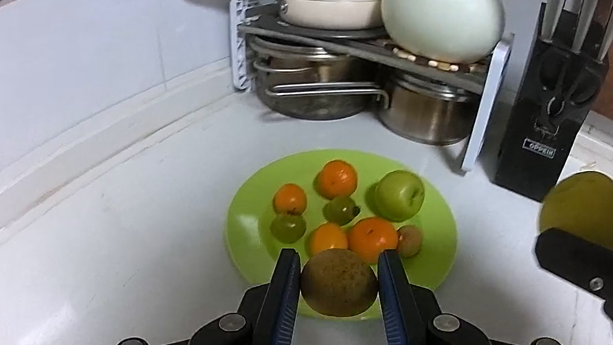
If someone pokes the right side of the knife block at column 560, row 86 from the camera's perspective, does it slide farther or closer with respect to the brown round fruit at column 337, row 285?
closer

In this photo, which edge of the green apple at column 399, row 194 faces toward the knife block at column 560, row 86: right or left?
right

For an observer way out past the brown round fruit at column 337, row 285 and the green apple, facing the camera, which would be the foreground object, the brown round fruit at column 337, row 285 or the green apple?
the green apple

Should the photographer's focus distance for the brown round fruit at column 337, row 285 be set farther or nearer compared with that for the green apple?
nearer

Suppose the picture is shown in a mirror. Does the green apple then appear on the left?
yes

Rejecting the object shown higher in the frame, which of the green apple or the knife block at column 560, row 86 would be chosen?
the green apple

